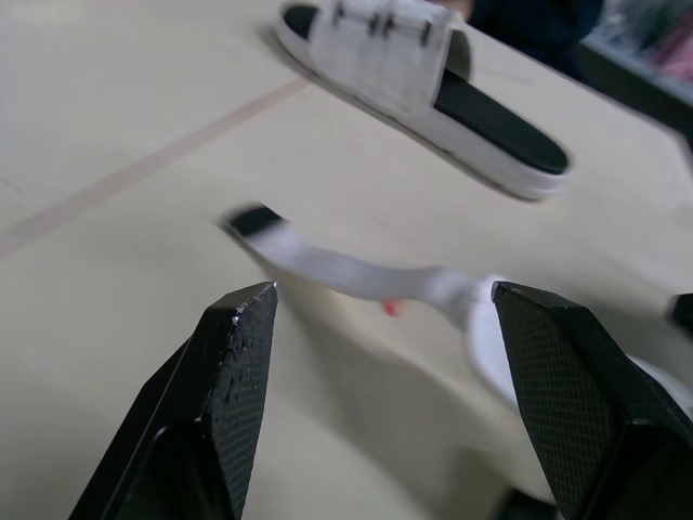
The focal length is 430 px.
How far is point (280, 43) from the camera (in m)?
0.324
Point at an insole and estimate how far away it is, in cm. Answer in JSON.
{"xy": [460, 102], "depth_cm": 30.6}
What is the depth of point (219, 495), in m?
0.064
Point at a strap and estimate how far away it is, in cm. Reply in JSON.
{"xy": [381, 49], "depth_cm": 28.3}
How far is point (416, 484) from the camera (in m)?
0.137
